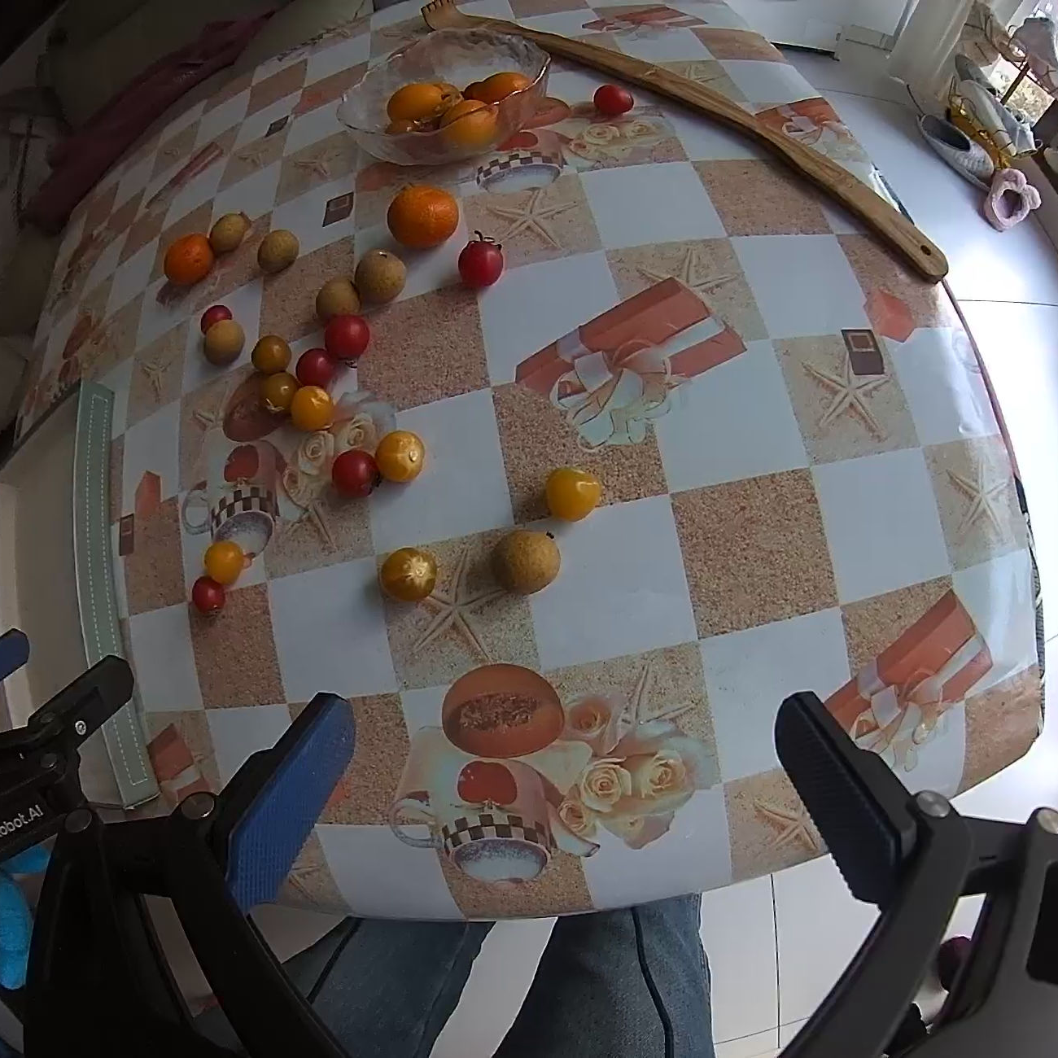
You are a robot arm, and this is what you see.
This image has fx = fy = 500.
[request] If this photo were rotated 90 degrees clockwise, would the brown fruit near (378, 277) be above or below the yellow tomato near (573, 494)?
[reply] above
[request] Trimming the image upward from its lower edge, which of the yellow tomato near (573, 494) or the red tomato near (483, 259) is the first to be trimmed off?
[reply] the yellow tomato
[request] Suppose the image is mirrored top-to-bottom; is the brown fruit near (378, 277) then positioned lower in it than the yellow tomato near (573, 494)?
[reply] yes
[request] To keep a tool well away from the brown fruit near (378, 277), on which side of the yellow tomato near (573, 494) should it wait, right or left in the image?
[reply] right
